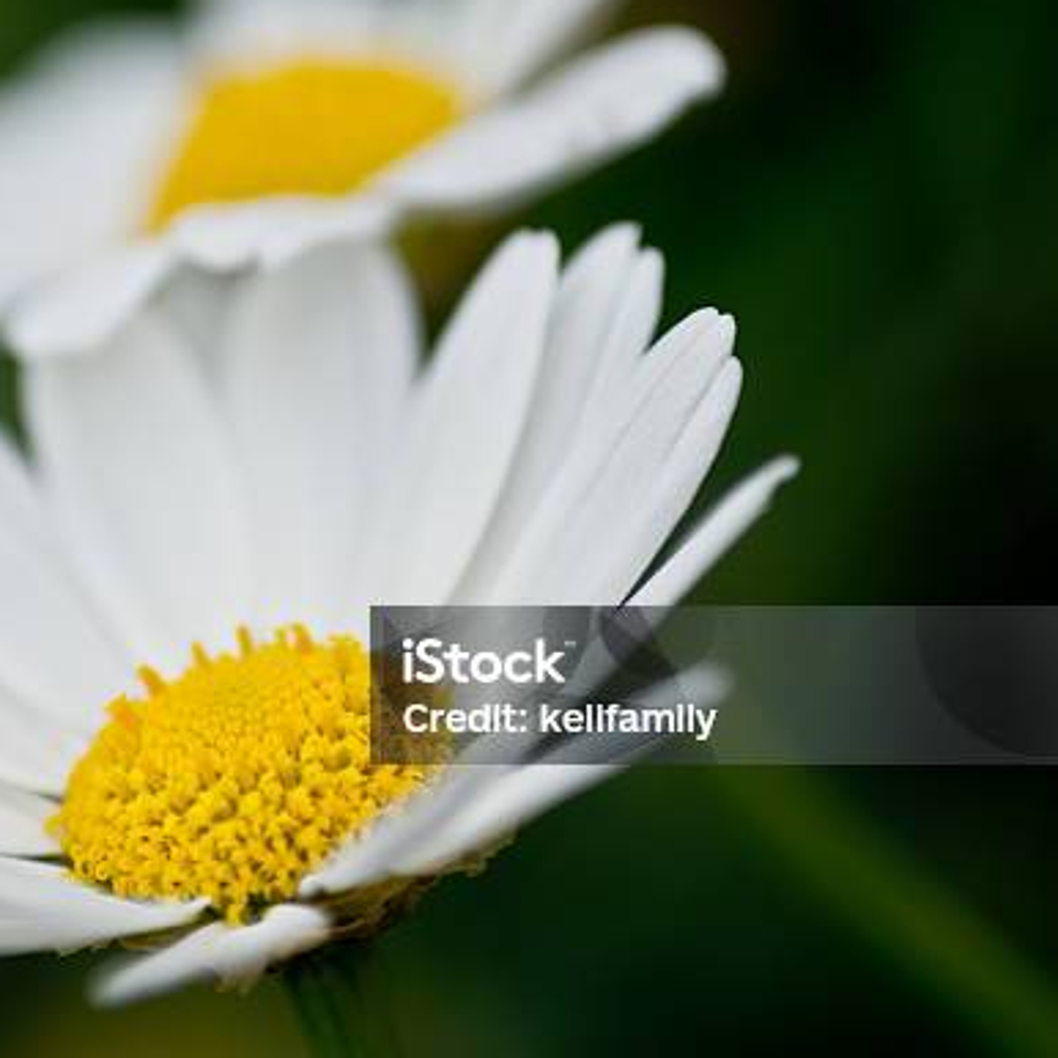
A gripper closing on the yellow pollen disc at (231, 777) needs an opening of about 1.3 cm.
From the look of it, the yellow pollen disc at (231, 777) is 13.3 cm from the camera.
